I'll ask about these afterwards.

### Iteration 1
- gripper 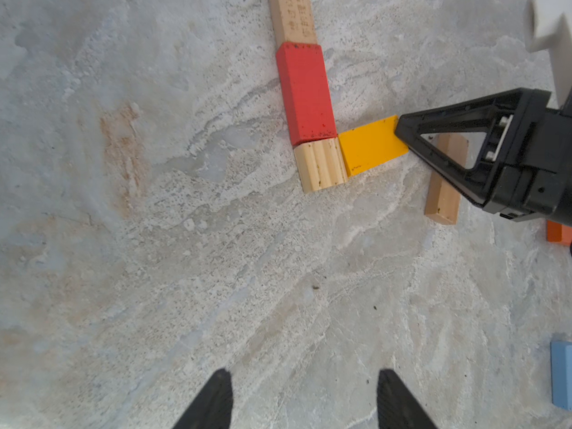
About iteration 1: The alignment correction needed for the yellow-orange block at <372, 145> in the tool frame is 2 in right and 1 in up.
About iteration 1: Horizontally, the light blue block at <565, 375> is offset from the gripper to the right.

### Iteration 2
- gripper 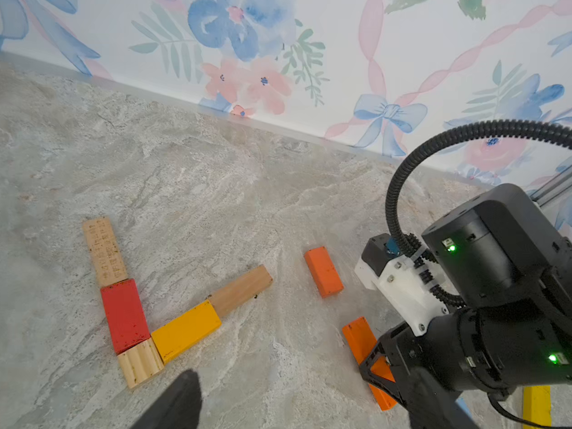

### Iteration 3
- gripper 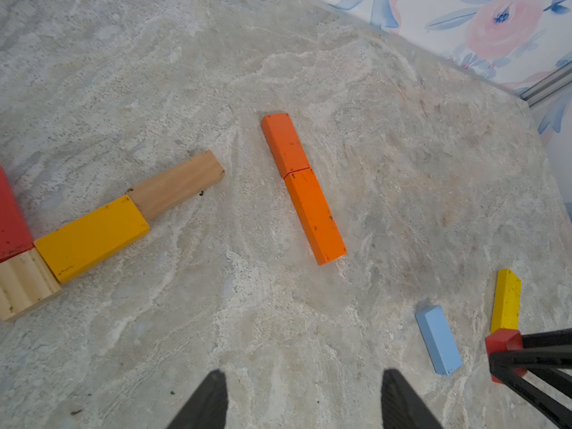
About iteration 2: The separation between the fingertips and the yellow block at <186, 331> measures 10 in.

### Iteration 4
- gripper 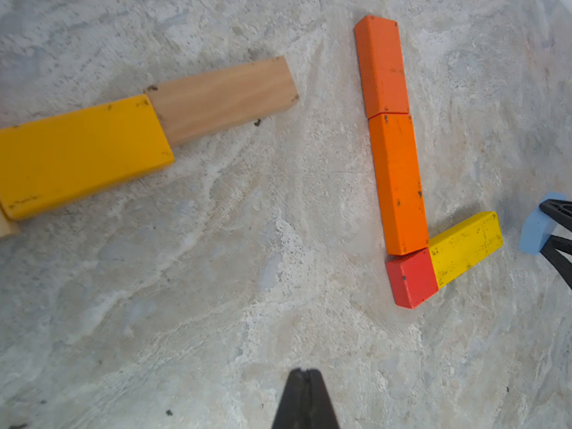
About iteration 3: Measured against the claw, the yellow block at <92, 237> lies left.
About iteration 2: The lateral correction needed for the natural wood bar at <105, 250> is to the left.
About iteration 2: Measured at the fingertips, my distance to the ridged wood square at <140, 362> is 10 in.
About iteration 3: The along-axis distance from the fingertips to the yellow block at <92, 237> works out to 4 in.
